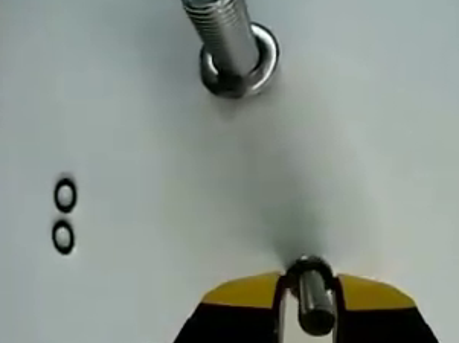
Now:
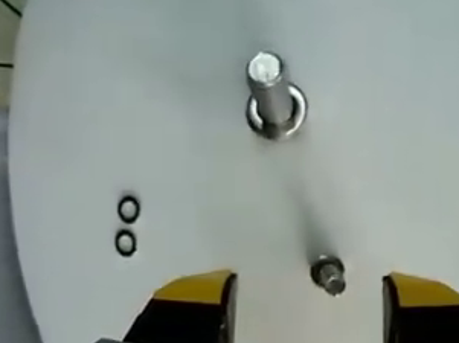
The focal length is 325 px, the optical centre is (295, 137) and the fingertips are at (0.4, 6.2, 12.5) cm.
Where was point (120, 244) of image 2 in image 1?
[57, 239]
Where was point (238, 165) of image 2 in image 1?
[194, 136]
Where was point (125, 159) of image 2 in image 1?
[72, 136]
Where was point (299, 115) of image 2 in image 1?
[268, 63]
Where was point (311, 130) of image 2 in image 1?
[285, 83]
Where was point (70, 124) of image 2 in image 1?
[15, 98]
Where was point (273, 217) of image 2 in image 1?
[235, 198]
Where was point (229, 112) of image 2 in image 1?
[186, 72]
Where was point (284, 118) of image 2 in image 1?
[248, 66]
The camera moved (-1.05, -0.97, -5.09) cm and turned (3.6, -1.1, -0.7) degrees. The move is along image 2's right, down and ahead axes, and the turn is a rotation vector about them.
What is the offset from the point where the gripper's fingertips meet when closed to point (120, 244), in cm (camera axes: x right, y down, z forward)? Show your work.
Same point in image 1: (57, 239)
Lens distortion: too large to triangulate
Estimated depth ~ 18.9 cm
Right of the camera ~ -11.9 cm
Down from the camera ~ 7.3 cm
From the fingertips = (right, down, depth) - fingertips = (-11.9, 7.3, 18.9) - (0.4, 6.2, 12.5) = (-12.3, 1.1, 6.4) cm
Between the fingers? no
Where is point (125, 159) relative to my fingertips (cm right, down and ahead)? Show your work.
Same point in image 1: (72, 136)
Lens distortion: too large to triangulate
Estimated depth ~ 20.6 cm
Right of the camera ~ -11.9 cm
Down from the camera ~ 1.6 cm
From the fingertips = (right, down, depth) - fingertips = (-11.9, 1.6, 20.6) - (0.4, 6.2, 12.5) = (-12.3, -4.6, 8.1) cm
Between the fingers? no
